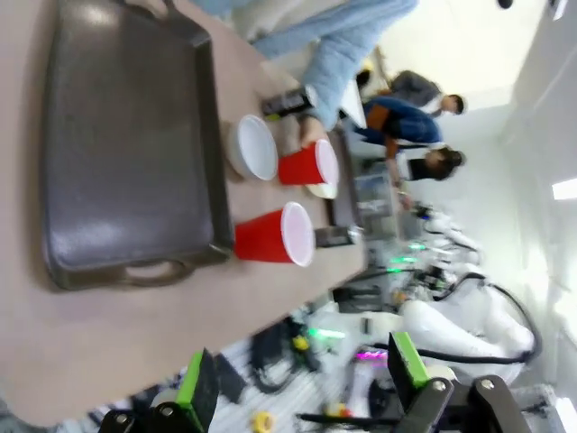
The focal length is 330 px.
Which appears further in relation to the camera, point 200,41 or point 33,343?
point 200,41

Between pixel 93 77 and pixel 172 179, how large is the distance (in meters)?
0.170

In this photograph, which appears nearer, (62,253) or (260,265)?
(62,253)

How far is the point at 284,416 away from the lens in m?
0.799

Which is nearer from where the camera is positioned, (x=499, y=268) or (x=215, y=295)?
(x=215, y=295)

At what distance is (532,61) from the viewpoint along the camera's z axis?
273.4cm

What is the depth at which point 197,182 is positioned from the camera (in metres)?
0.457

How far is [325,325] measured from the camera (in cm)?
107.2

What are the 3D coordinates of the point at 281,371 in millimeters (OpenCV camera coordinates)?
(-18, 410, 835)

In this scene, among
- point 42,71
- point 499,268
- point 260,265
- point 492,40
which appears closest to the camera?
point 42,71

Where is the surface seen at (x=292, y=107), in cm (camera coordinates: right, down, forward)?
(0.9, -23.2, 64.3)

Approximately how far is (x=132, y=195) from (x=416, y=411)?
0.355m

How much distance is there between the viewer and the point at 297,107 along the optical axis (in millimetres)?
639

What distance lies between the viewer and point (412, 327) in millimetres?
894

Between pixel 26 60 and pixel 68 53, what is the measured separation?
2.24 inches

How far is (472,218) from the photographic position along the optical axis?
4.267 meters

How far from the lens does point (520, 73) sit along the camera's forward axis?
122.69 inches

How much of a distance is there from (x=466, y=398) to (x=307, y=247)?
446mm

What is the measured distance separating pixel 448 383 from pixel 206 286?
39.6 centimetres

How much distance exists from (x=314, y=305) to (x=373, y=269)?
1.448 metres

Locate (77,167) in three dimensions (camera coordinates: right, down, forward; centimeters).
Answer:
(-21.5, -5.5, 28.2)

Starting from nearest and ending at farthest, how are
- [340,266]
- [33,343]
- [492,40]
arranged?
[33,343] < [340,266] < [492,40]

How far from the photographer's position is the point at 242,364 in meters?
0.702
